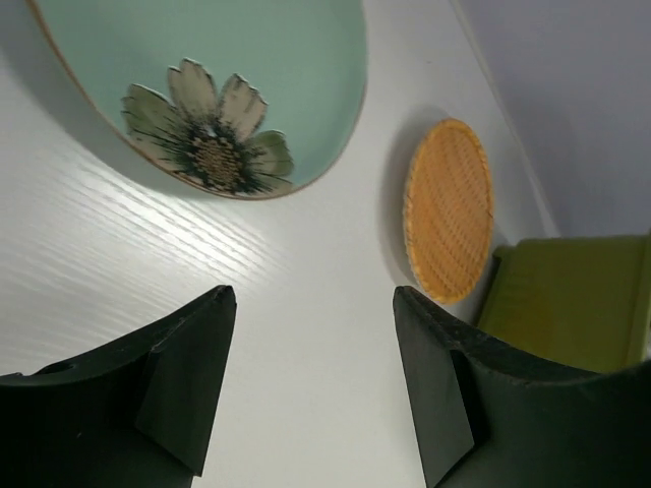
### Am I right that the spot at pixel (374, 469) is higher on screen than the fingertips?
No.

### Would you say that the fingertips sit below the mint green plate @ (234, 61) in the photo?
Yes.

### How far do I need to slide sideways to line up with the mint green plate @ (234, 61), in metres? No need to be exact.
Probably 0.05 metres to the left.

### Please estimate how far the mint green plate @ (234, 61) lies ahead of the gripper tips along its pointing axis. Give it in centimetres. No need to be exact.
The mint green plate @ (234, 61) is 14 centimetres ahead.

